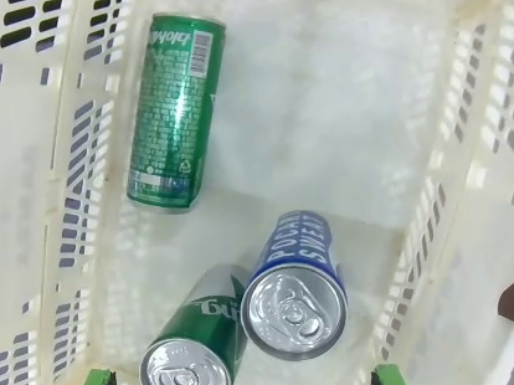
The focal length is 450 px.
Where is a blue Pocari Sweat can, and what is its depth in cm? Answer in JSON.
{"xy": [294, 297], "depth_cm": 20.9}
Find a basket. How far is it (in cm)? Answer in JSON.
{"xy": [411, 93], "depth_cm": 28.1}
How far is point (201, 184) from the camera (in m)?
0.31
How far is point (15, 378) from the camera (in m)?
0.28
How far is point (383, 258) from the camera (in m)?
0.32
